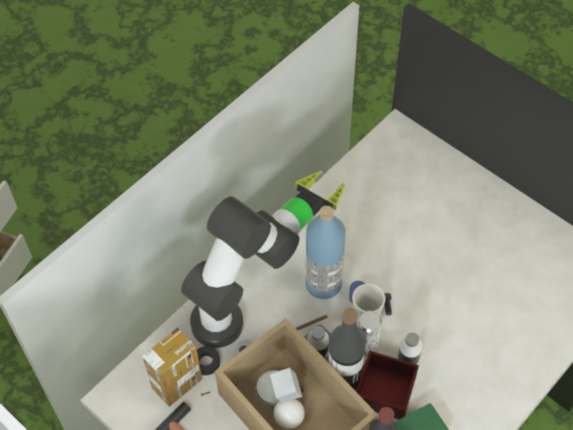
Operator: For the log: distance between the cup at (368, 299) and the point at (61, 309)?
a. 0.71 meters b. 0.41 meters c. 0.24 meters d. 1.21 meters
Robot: a. 0.71 meters
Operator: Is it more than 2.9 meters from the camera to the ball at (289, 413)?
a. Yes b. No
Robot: b. No
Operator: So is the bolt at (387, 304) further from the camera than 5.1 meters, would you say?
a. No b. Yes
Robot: a. No
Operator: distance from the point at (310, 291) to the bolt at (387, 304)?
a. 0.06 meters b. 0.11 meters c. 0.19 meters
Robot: c. 0.19 meters
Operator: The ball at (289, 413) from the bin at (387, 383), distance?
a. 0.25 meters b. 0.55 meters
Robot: a. 0.25 meters
